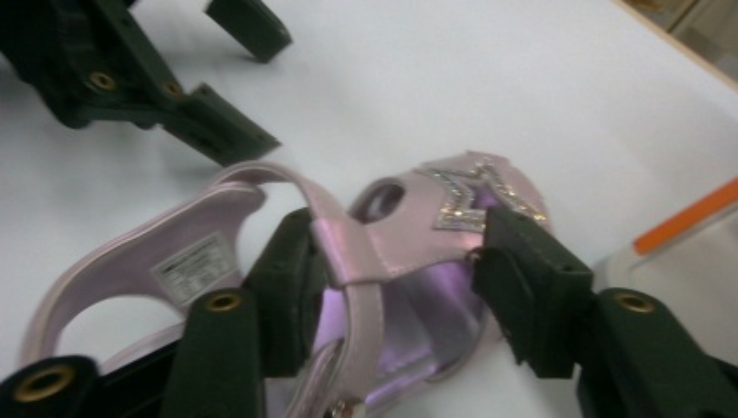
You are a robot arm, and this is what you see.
Between the spot at x=566, y=204 and the spot at x=617, y=68, the one lying at greater depth is the spot at x=617, y=68.
Between the spot at x=230, y=40 and the spot at x=409, y=30, the more distant from the lens is the spot at x=409, y=30.
The camera is separated from the spot at x=455, y=117 by 0.219 meters.
Of the spot at x=376, y=60 and the spot at x=439, y=237, the one in front from the camera's view is the spot at x=439, y=237.
